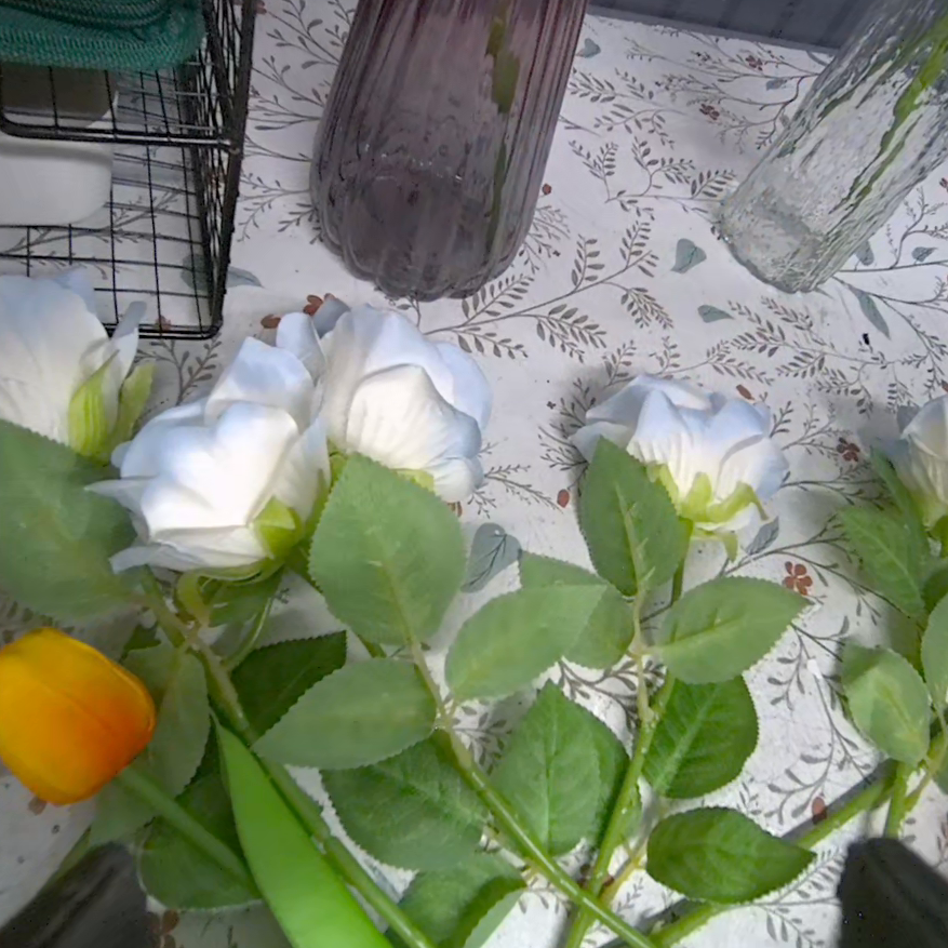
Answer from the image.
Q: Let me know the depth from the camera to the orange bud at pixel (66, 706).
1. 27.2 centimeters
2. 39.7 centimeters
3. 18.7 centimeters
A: 3. 18.7 centimeters
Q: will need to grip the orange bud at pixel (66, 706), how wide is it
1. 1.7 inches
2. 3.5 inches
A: 1. 1.7 inches
